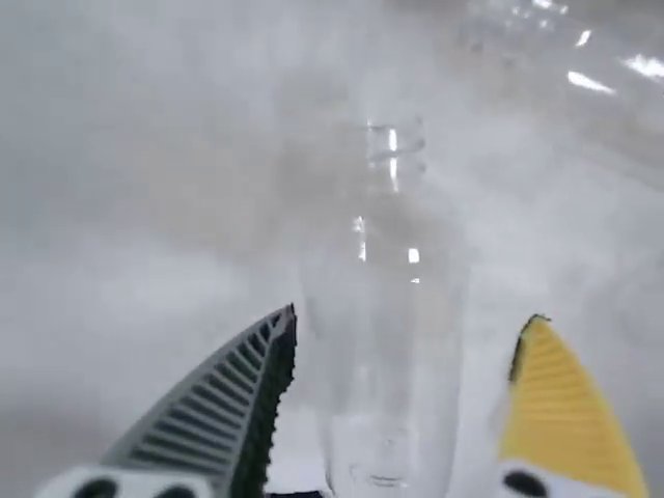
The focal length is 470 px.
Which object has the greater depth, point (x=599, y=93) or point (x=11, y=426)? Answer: Point (x=11, y=426).
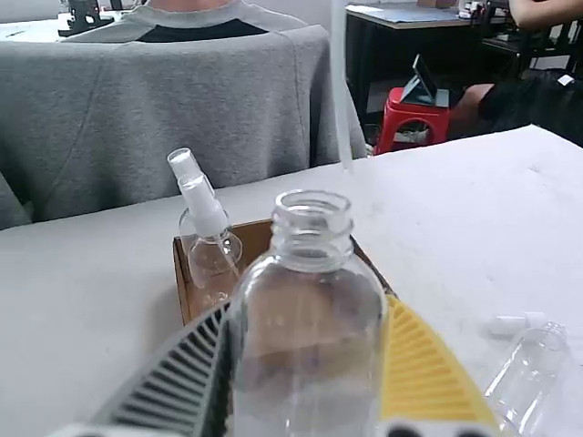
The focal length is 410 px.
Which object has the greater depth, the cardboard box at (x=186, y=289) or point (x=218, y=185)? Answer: Point (x=218, y=185).
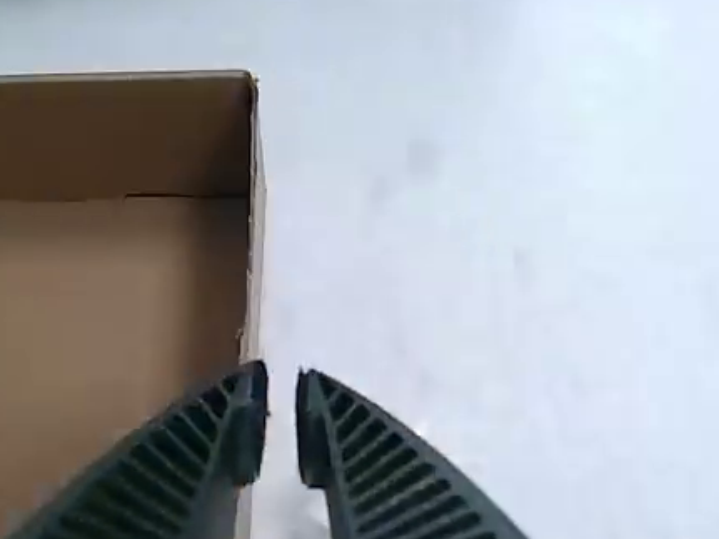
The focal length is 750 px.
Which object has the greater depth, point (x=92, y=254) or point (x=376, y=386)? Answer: Point (x=92, y=254).
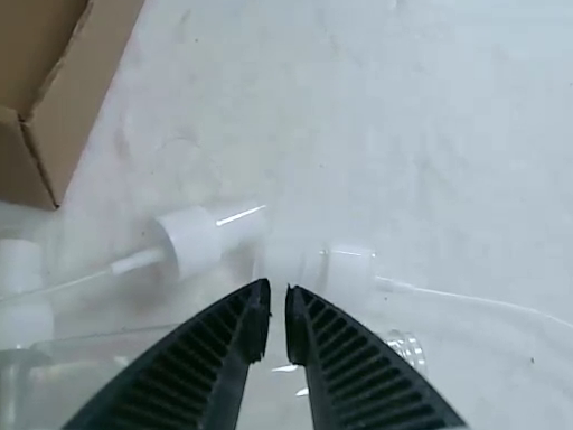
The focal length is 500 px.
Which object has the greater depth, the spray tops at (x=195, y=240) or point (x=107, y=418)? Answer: The spray tops at (x=195, y=240).
